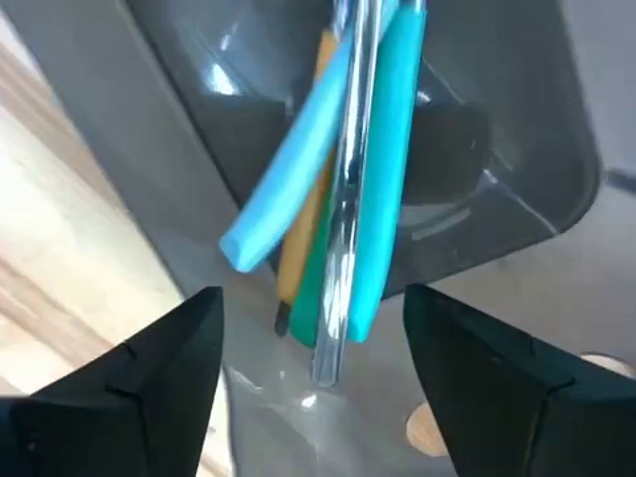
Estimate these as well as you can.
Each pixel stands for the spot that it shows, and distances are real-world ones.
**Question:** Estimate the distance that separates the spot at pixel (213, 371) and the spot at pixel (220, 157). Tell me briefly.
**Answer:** 87mm

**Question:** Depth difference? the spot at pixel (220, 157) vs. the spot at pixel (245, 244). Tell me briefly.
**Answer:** That's about 45mm.

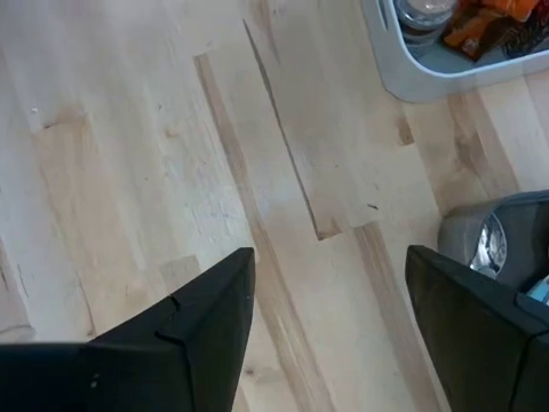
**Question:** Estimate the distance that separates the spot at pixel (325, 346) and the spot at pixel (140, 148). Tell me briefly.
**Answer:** 196mm

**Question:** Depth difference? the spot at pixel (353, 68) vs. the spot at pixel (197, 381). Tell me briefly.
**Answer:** That's about 198mm.

